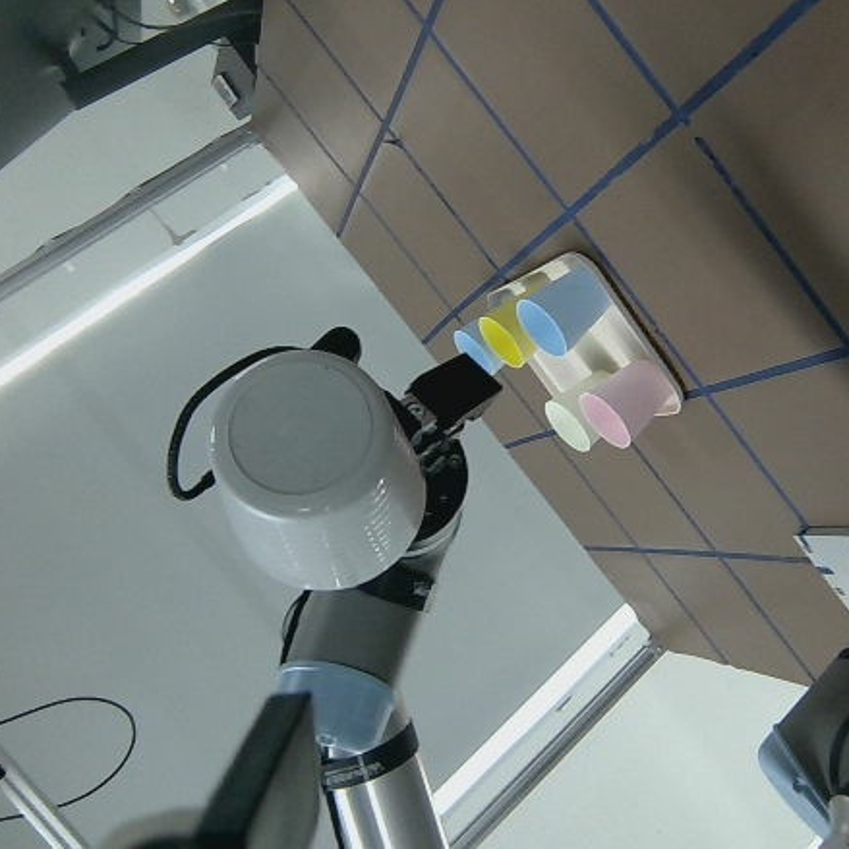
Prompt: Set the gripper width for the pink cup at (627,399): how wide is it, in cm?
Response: around 6.6 cm

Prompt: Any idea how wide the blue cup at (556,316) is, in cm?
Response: around 6.6 cm

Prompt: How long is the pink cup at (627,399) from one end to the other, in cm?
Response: around 10.1 cm

